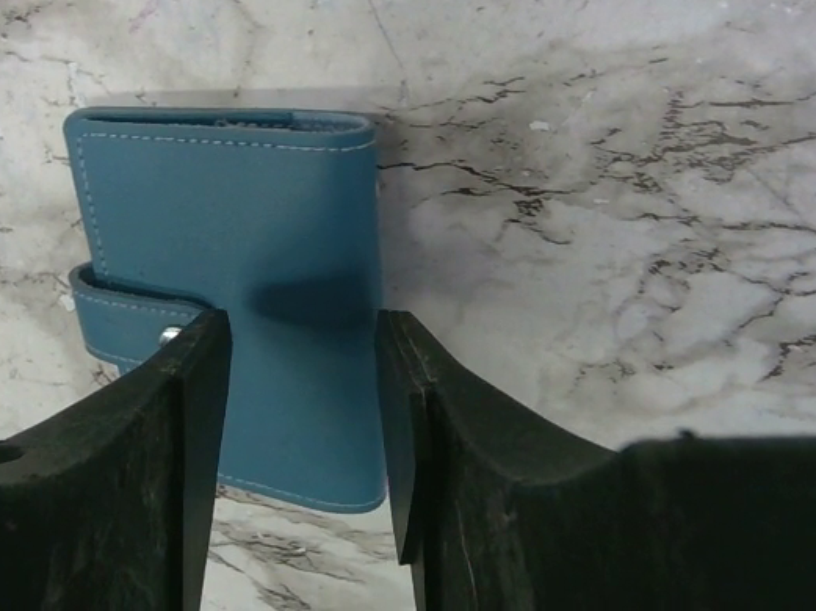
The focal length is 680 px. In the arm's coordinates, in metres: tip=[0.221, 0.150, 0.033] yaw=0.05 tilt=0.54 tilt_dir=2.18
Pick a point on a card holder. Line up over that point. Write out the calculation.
Card holder: pixel (226, 196)
Where the gripper would land: (311, 313)
Gap right in the picture ≈ -0.019 m
Gap up in the picture ≈ 0.025 m
Picture right, in the arm's axes = (cos(yaw), sin(yaw)) = (cos(0.05), sin(0.05)) = (0.999, 0.050)
Picture up, in the arm's axes = (-sin(yaw), cos(yaw)) = (-0.050, 0.999)
Move = gap right * picture right + gap up * picture up = -0.019 * (0.999, 0.050) + 0.025 * (-0.050, 0.999) = (-0.020, 0.024) m
Target = tip + move = (0.221, 0.150) + (-0.020, 0.024) = (0.201, 0.174) m
Distance to move = sqrt((-0.020)^2 + 0.024^2) = 0.031 m
Lined up already (within 0.02 m)? 0.031 >= 0.02, so no
